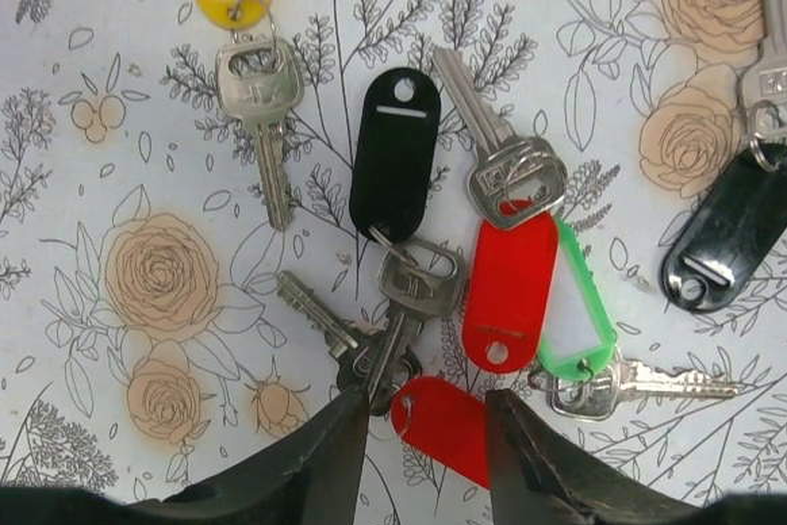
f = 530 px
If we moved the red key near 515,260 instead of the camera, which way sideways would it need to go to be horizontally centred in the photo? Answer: left
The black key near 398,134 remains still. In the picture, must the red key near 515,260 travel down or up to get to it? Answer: up
